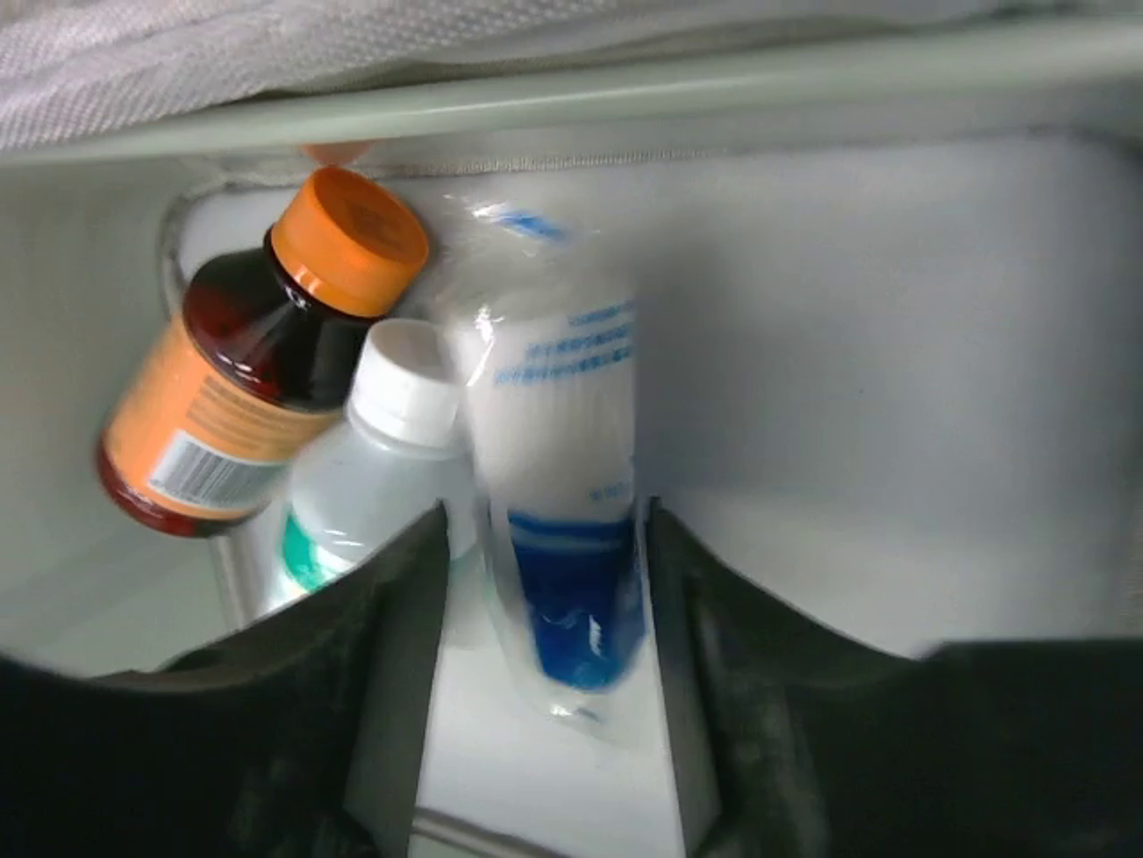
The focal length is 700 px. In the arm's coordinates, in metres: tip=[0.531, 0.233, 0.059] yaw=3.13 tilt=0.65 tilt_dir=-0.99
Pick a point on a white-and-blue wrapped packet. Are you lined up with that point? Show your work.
White-and-blue wrapped packet: pixel (556, 485)
Where the gripper would land if lowered straight down: (547, 525)
Gap right in the picture ≈ 0.012 m
Gap up in the picture ≈ 0.020 m
Picture right, in the arm's axes = (cos(yaw), sin(yaw)) = (cos(3.13), sin(3.13)) = (-1.000, 0.012)
Picture up, in the arm's axes = (-sin(yaw), cos(yaw)) = (-0.012, -1.000)
Move = gap right × picture right + gap up × picture up = 0.012 × (-1.000, 0.012) + 0.020 × (-0.012, -1.000) = (-0.012, -0.020) m
New position = tip + move = (0.531, 0.233) + (-0.012, -0.020) = (0.519, 0.213) m
Distance to move = √((-0.012)² + (-0.020)²) = 0.023 m
Lined up (within 0.02 m)? 0.023 ≥ 0.02, so no
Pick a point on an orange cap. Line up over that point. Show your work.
Orange cap: pixel (350, 243)
Where the gripper would land if lowered straight down: (547, 525)
Gap right in the picture ≈ -0.038 m
Gap up in the picture ≈ 0.058 m
Picture right, in the arm's axes = (cos(yaw), sin(yaw)) = (cos(3.13), sin(3.13)) = (-1.000, 0.012)
Picture up, in the arm's axes = (-sin(yaw), cos(yaw)) = (-0.012, -1.000)
Move = gap right × picture right + gap up × picture up = -0.038 × (-1.000, 0.012) + 0.058 × (-0.012, -1.000) = (0.037, -0.058) m
New position = tip + move = (0.531, 0.233) + (0.037, -0.058) = (0.568, 0.175) m
Distance to move = √(0.037² + (-0.058)²) = 0.069 m
Lined up to begin with (within 0.02 m)? 0.069 ≥ 0.02, so no
